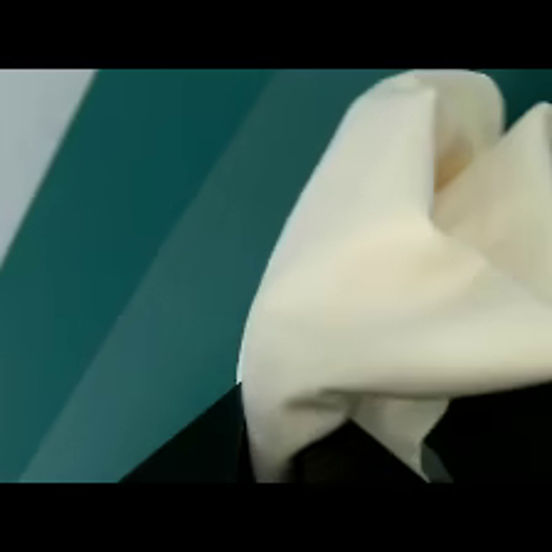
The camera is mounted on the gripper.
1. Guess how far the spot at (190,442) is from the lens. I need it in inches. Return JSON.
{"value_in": 5.1}
